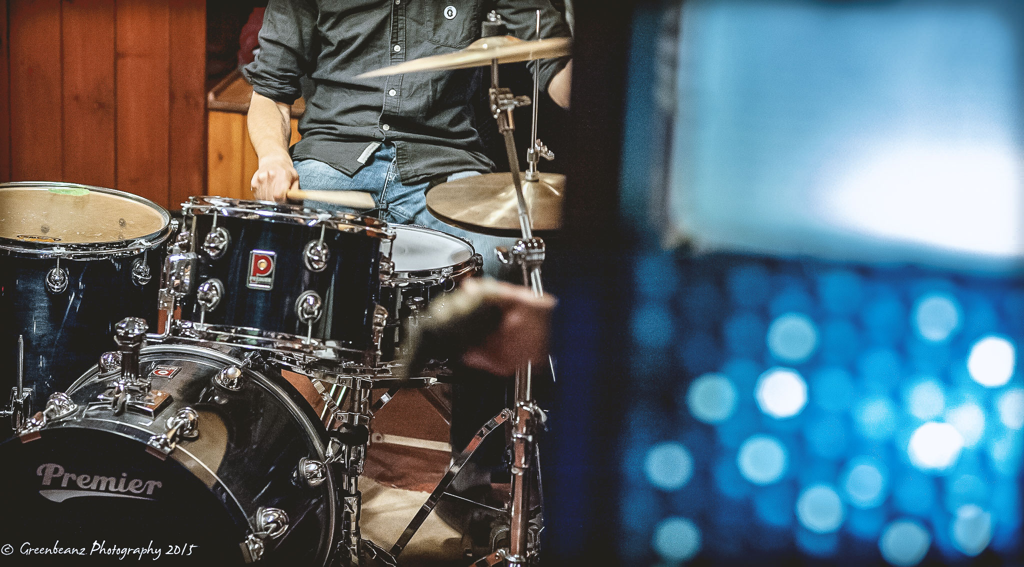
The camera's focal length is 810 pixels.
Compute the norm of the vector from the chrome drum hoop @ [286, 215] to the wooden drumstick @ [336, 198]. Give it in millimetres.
Approximately 351 millimetres.
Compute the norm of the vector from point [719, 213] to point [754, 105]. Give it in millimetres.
Approximately 96 millimetres.
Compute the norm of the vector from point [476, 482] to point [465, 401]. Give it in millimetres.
Approximately 149 millimetres.
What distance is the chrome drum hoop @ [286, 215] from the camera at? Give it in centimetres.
Approximately 107.6 centimetres.
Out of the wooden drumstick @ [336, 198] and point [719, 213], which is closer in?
Point [719, 213].
